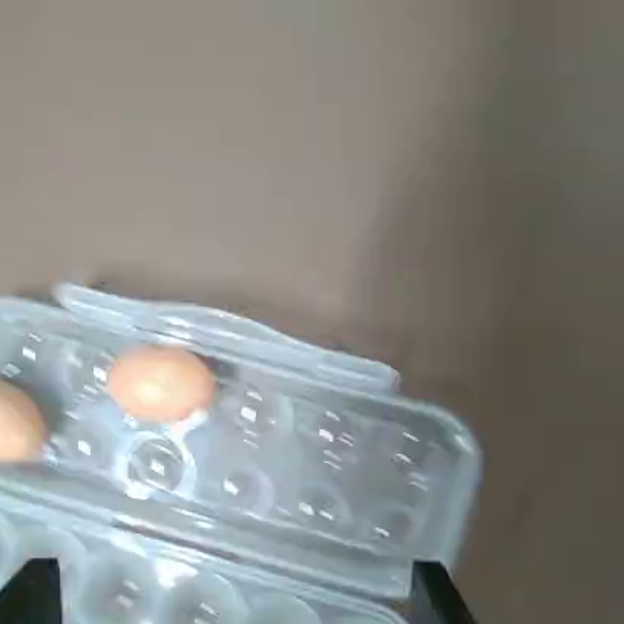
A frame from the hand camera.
Is the egg seen at (161, 384) right of the gripper or left of it? Answer in a sentence. -> That's left.
How far must the end effector move forward until its tips are level with the egg seen at (161, 384), in inches? Tell me briefly. -> 6.6 in in the pointing direction.
